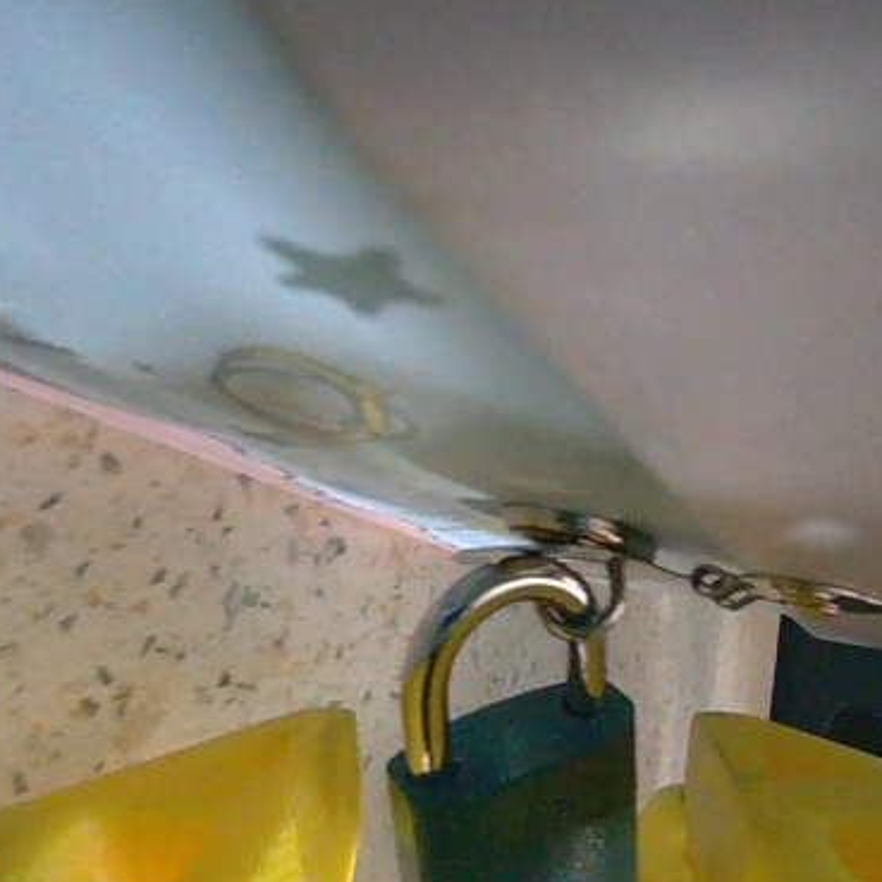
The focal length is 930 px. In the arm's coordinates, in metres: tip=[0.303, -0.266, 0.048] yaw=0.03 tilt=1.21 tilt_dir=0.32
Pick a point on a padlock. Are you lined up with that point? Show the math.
Padlock: pixel (515, 830)
Spot straight below the gripper: (521, 754)
Error right in the picture: about -0.007 m
Error up in the picture: about -0.004 m
Picture right, in the arm's axes = (cos(yaw), sin(yaw)) = (cos(0.03), sin(0.03)) = (1.000, 0.030)
Picture up, in the arm's axes = (-sin(yaw), cos(yaw)) = (-0.030, 1.000)
Move = error right * picture right + error up * picture up = -0.007 * (1.000, 0.030) + (-0.004) * (-0.030, 1.000) = (-0.007, -0.004) m
Target = tip + move = (0.303, -0.266) + (-0.007, -0.004) = (0.296, -0.270) m
Distance to move = sqrt((-0.007)^2 + (-0.004)^2) = 0.008 m
Lined up (within 0.02 m)? 0.008 < 0.02, so yes
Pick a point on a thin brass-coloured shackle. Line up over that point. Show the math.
Thin brass-coloured shackle: pixel (429, 699)
Spot straight below the gripper: (521, 754)
Error right in the picture: about -0.010 m
Error up in the picture: about 0.010 m
Picture right, in the arm's axes = (cos(yaw), sin(yaw)) = (cos(0.03), sin(0.03)) = (1.000, 0.030)
Picture up, in the arm's axes = (-sin(yaw), cos(yaw)) = (-0.030, 1.000)
Move = error right * picture right + error up * picture up = -0.010 * (1.000, 0.030) + 0.010 * (-0.030, 1.000) = (-0.010, 0.010) m
Target = tip + move = (0.303, -0.266) + (-0.010, 0.010) = (0.293, -0.256) m
Distance to move = sqrt((-0.010)^2 + 0.010^2) = 0.014 m
Lined up to begin with (within 0.02 m)? 0.014 < 0.02, so yes
